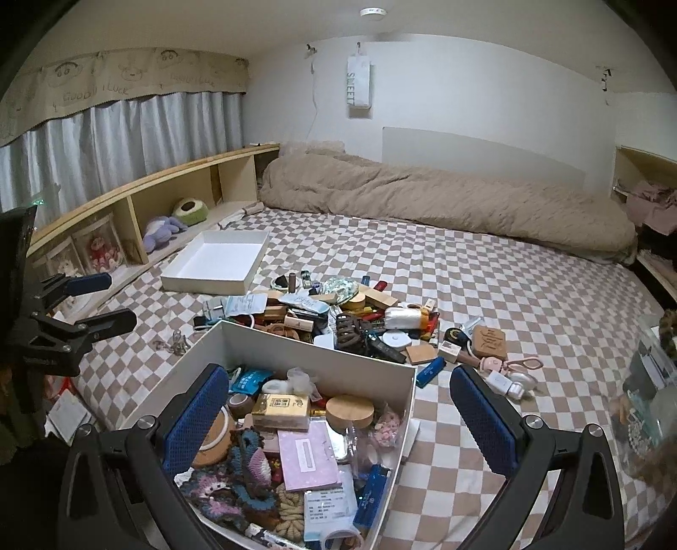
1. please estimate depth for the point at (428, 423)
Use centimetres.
35.1 centimetres
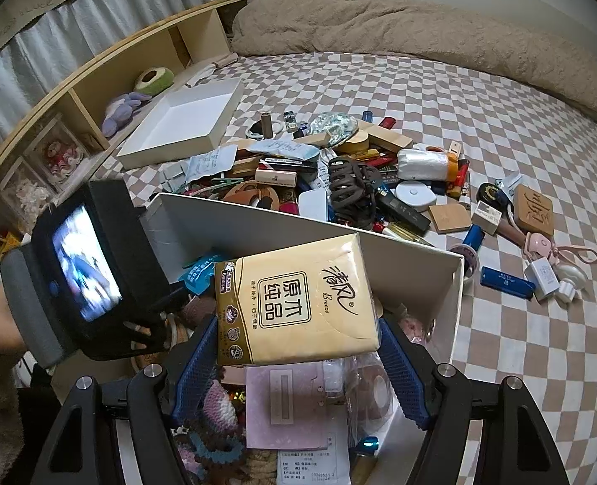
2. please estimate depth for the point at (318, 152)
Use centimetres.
36.9 centimetres
